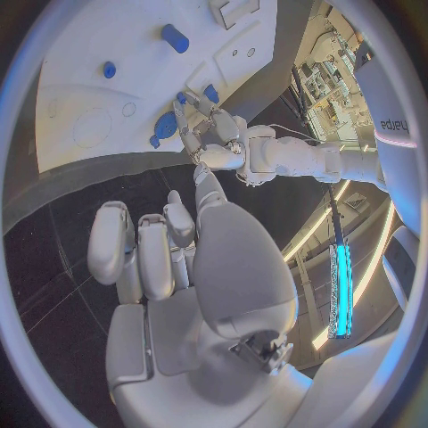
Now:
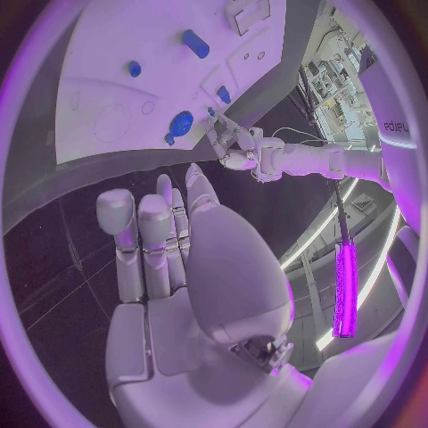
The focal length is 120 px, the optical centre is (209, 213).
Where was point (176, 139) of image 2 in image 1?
[161, 141]
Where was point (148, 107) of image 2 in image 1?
[129, 109]
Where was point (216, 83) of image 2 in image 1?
[202, 81]
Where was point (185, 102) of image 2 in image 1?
[169, 102]
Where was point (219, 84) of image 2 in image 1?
[206, 82]
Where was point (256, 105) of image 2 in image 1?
[247, 105]
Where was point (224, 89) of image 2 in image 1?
[211, 88]
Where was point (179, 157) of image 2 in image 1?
[167, 160]
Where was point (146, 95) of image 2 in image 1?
[126, 97]
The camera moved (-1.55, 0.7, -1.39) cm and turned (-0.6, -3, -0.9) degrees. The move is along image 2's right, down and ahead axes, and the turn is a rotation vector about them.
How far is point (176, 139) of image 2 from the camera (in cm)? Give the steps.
In image 1: (161, 141)
Lens distortion: too large to triangulate
Estimated depth ~ 30.7 cm
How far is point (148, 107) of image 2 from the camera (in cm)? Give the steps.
In image 1: (129, 109)
Lens distortion: too large to triangulate
Estimated depth ~ 16.2 cm
